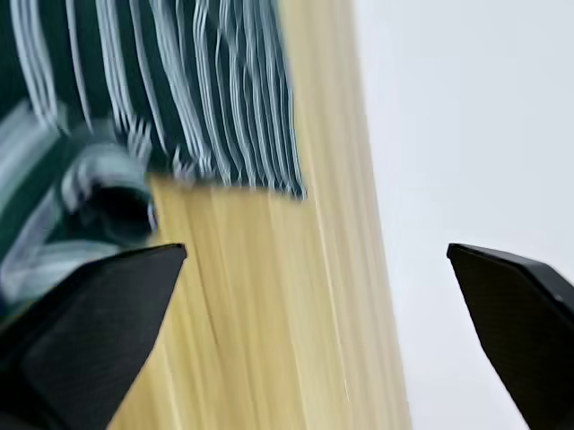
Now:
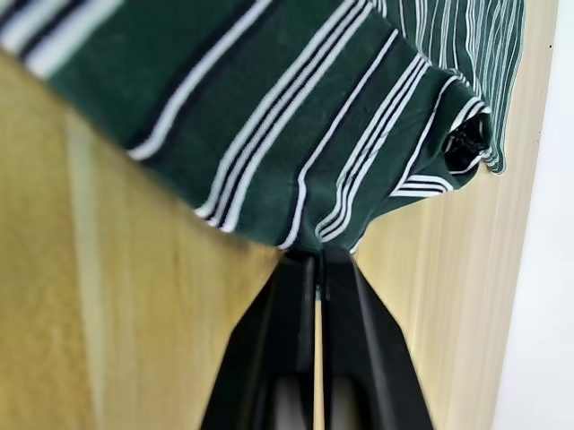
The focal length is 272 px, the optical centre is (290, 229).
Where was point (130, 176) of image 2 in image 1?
out of view
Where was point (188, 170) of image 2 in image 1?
out of view
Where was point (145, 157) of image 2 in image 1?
out of view
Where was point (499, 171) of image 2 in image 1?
[298, 199]
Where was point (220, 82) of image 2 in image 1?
out of view
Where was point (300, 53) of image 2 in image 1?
out of view
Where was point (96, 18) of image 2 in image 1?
out of view
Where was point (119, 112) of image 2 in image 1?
out of view
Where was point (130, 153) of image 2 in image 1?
out of view
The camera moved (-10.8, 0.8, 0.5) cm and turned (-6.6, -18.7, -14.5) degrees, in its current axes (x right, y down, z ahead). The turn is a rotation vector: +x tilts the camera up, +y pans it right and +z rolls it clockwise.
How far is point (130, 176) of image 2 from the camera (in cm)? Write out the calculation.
Match in image 1: out of view, so can't triangulate
Depth by eye ≈ 7.1 cm
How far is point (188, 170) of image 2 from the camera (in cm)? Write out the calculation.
Match in image 1: out of view, so can't triangulate
Depth by eye ≈ 7.8 cm
